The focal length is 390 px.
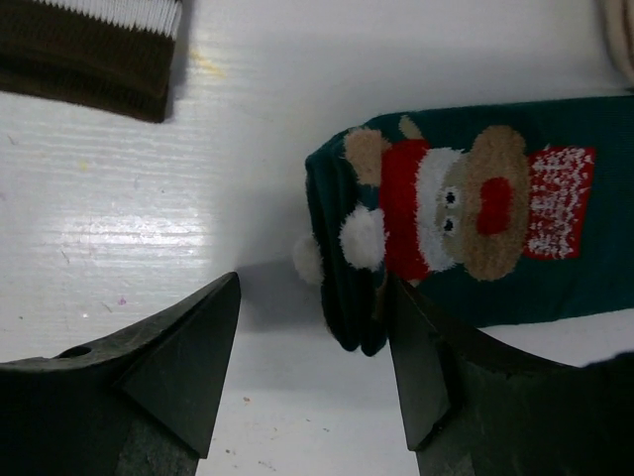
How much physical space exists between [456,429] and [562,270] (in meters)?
0.10

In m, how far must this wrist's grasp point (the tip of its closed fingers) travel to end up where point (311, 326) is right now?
0.02

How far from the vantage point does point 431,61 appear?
0.427 feet

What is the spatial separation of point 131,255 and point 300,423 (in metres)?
0.11

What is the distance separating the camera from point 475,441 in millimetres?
63

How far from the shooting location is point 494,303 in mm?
151

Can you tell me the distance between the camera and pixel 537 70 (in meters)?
0.13

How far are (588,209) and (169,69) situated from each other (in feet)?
0.49

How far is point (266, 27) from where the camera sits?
0.12 metres

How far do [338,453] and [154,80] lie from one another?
17.7cm

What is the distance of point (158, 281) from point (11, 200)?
59mm

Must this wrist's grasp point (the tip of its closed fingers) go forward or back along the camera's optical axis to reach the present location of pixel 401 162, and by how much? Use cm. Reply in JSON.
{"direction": "back", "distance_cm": 2.1}

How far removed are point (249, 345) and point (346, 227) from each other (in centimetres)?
7.5

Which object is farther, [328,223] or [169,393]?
[328,223]

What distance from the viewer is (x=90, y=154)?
0.14 meters

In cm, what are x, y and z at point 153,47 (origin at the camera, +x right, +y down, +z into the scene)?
(-5.3, -5.8, 11.9)

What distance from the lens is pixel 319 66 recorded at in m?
0.13

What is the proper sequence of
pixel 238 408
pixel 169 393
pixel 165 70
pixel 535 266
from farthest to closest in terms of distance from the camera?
pixel 238 408
pixel 535 266
pixel 165 70
pixel 169 393

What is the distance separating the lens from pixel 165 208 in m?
0.14

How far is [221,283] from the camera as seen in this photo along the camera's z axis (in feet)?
0.42

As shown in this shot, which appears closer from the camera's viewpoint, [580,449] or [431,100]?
[580,449]

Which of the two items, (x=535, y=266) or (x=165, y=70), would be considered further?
(x=535, y=266)

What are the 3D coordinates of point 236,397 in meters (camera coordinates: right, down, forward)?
(-0.040, 0.072, 0.173)

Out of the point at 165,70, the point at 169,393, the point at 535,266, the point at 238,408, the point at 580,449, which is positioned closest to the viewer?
the point at 580,449

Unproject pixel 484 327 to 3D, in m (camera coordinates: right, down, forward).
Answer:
(0.068, 0.039, 0.166)

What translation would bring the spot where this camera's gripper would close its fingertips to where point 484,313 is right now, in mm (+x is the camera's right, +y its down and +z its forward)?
(68, 12, 3)

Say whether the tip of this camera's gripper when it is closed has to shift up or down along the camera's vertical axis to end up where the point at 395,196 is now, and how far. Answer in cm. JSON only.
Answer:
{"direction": "up", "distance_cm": 3.2}
